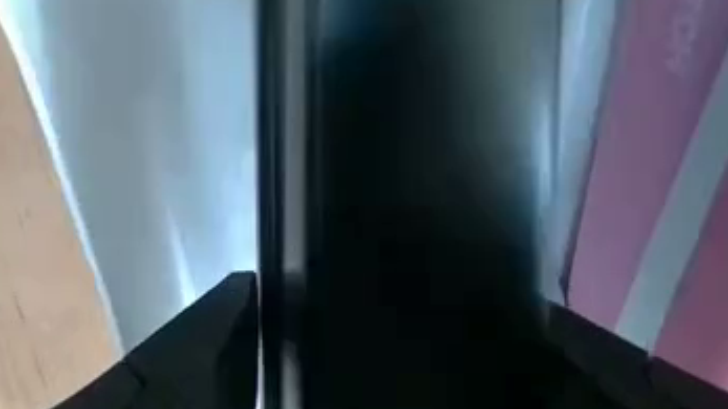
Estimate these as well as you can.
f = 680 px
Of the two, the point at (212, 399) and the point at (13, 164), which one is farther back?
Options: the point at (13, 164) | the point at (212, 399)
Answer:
the point at (13, 164)
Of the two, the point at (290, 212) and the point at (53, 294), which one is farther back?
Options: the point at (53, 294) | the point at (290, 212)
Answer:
the point at (53, 294)
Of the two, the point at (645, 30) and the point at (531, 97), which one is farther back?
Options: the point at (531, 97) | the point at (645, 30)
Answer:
the point at (645, 30)
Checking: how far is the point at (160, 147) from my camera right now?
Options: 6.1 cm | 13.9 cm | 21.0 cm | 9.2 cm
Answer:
13.9 cm
